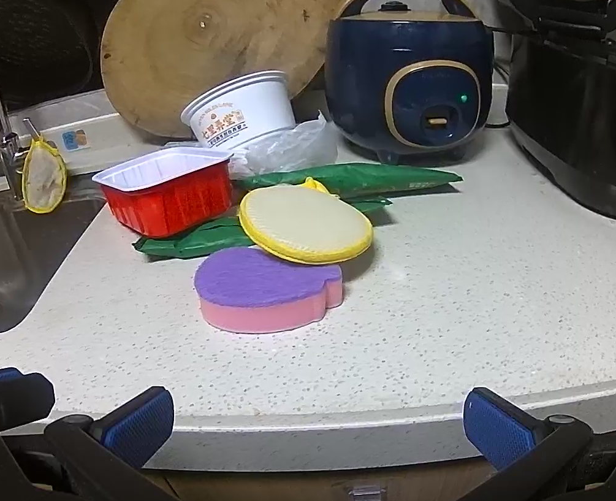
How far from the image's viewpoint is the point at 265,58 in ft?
2.054

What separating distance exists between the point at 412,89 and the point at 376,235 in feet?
0.577

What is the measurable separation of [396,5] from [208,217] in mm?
385

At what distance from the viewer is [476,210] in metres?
0.458

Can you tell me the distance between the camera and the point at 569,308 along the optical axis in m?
0.321

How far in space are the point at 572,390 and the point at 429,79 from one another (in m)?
0.352

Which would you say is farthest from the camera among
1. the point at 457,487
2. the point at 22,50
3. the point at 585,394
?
the point at 22,50

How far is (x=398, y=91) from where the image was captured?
0.475 meters

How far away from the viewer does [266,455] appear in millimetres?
269

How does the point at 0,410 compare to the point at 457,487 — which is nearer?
the point at 0,410

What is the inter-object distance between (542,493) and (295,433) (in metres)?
0.215

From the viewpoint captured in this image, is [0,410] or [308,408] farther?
[308,408]

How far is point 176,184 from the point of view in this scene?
1.303 ft

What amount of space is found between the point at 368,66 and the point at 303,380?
0.361 m

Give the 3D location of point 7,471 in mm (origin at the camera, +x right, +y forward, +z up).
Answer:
(-52, 59, -36)

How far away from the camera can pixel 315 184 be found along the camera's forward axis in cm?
42.8

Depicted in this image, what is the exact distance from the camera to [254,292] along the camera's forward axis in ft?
1.070

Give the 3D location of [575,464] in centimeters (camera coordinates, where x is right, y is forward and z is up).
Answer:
(5.2, 7.1, -4.1)

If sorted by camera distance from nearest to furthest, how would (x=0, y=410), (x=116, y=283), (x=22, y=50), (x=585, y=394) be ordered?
(x=0, y=410), (x=585, y=394), (x=116, y=283), (x=22, y=50)

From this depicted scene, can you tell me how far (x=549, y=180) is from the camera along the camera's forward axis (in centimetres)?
51.3

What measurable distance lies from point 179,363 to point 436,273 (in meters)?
0.219

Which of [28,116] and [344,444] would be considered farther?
[28,116]

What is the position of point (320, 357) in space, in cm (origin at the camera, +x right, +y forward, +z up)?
(0.9, 30.6, -7.3)
